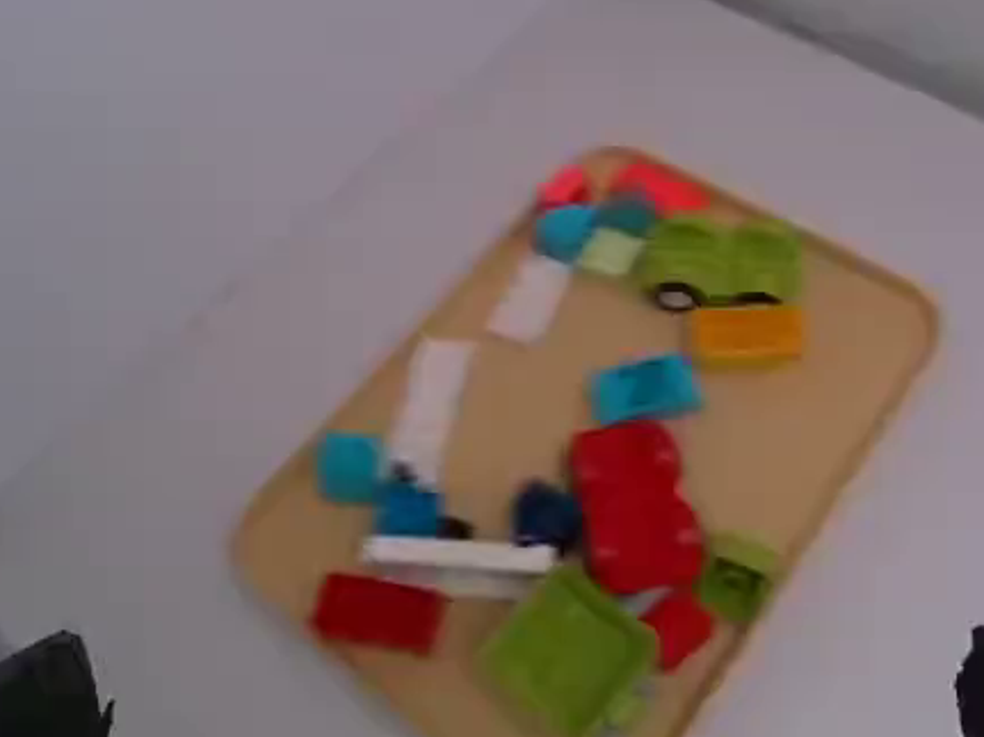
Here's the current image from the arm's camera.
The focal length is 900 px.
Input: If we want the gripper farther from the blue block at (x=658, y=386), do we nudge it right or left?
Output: Left.
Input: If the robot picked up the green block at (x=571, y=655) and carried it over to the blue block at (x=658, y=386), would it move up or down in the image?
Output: Up.
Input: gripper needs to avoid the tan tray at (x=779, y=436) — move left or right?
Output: Left.
